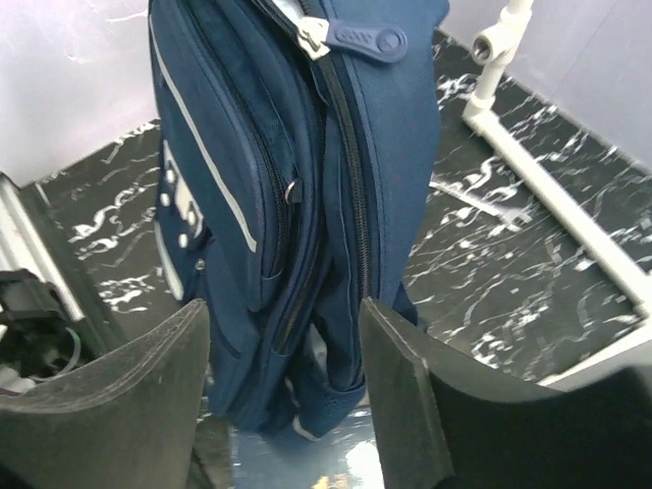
the spot at (161, 445) z-depth (millimetres) ... 89
depth of the spot at (599, 229) (millimetres) ... 576
farther object (the spot at (435, 391) | the spot at (552, 41)) ... spot at (552, 41)
the spot at (4, 65) range from camera (millimetres) ... 521
farther one between the spot at (205, 33) and the spot at (409, 30) ... spot at (205, 33)
the spot at (435, 391) to the spot at (205, 33) dist (millimetres) ... 230
